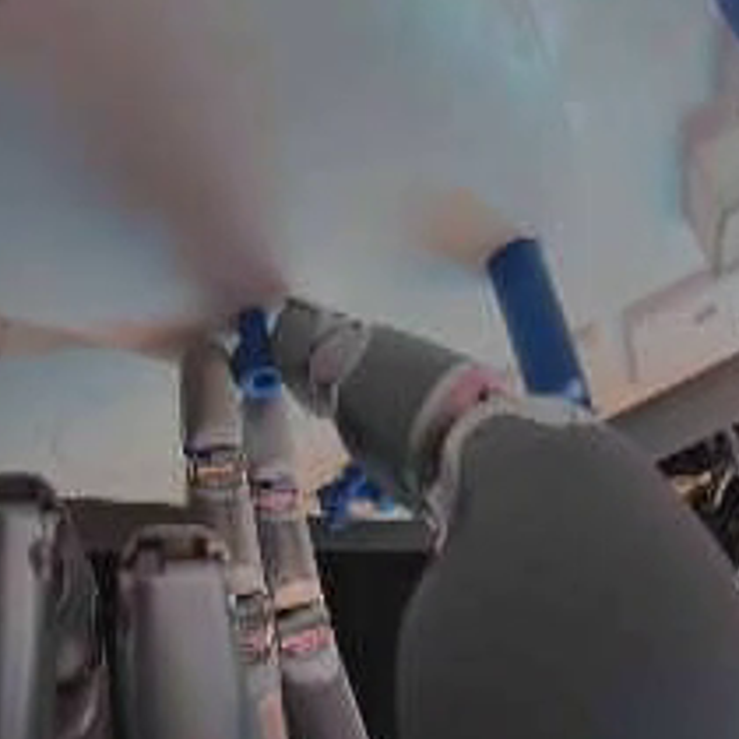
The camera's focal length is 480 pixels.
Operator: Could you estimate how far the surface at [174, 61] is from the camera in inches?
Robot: About 3.0 inches from the camera.
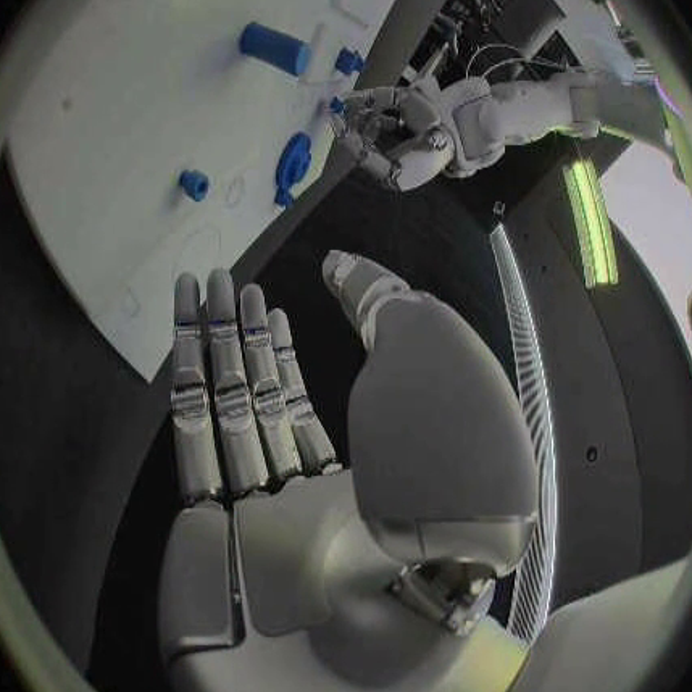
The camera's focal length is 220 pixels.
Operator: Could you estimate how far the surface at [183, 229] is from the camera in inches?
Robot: About 4.7 inches from the camera.
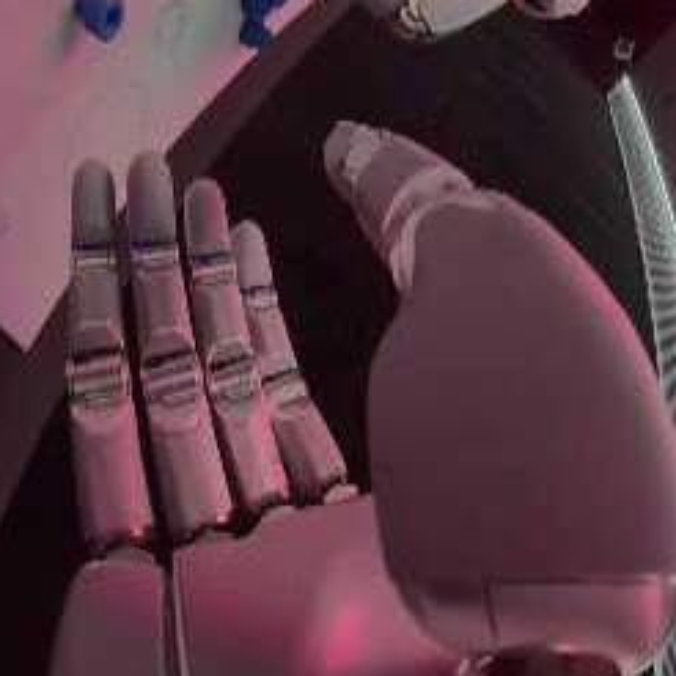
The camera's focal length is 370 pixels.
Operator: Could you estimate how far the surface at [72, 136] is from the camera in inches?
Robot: About 5.1 inches from the camera.
